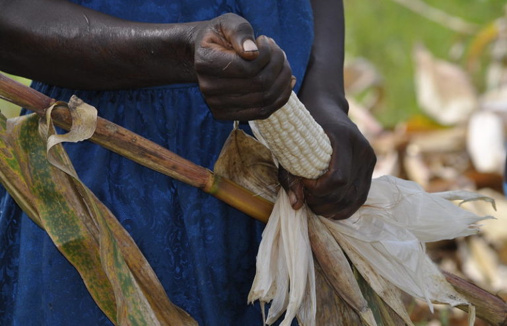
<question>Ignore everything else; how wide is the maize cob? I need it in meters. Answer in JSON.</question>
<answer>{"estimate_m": 0.048}</answer>
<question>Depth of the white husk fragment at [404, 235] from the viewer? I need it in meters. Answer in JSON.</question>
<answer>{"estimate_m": 1.073}</answer>
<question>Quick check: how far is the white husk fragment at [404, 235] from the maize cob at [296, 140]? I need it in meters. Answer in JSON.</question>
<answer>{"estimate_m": 0.186}</answer>
